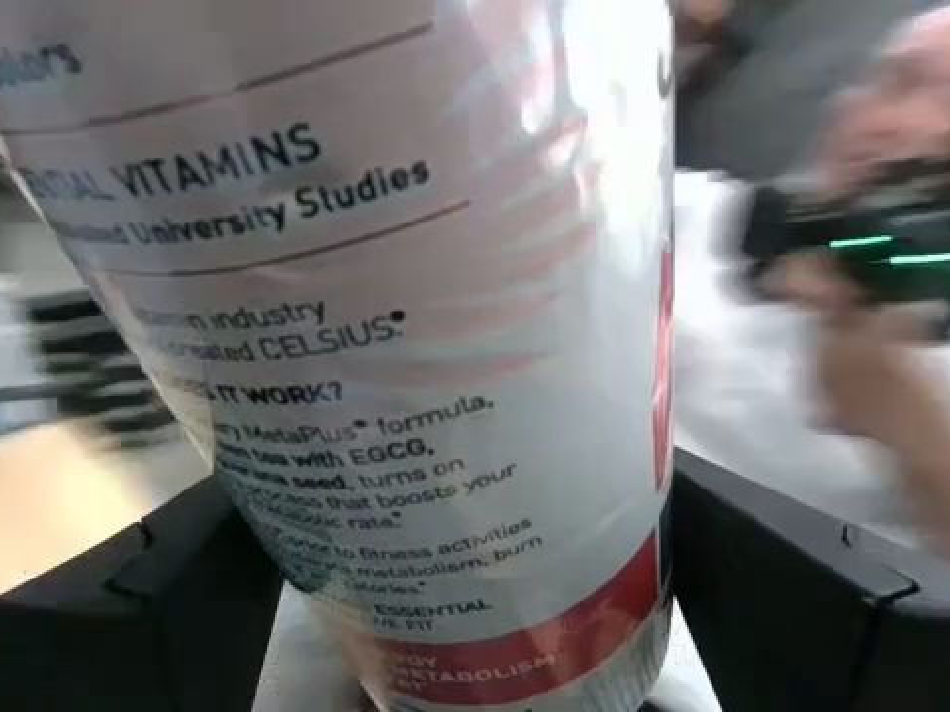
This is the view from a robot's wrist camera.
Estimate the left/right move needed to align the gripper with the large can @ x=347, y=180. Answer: Around 1.5cm left.
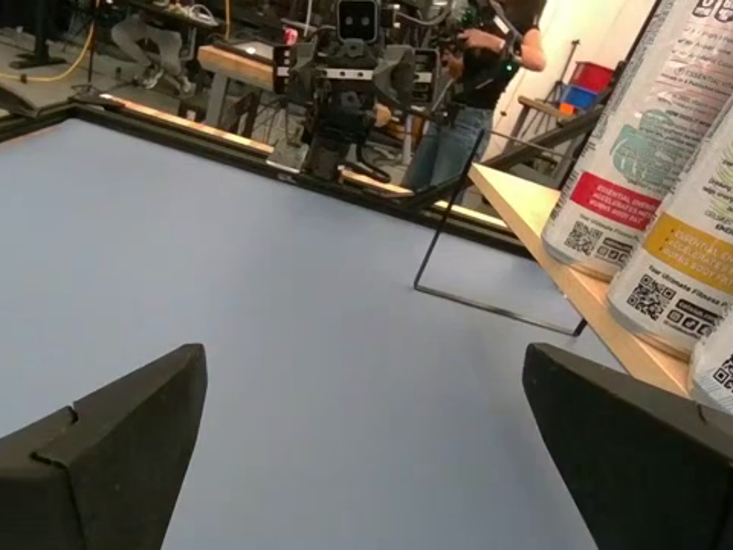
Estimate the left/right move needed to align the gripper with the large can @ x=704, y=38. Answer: Around 16.3cm right.
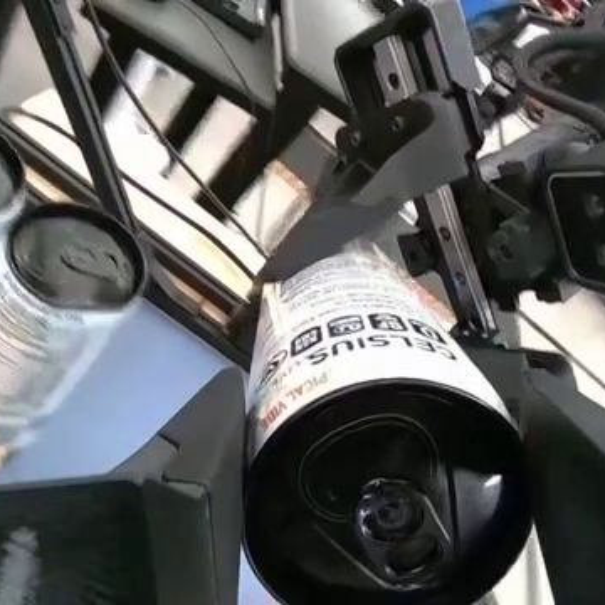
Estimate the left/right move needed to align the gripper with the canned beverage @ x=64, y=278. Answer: Around 11.4cm left.
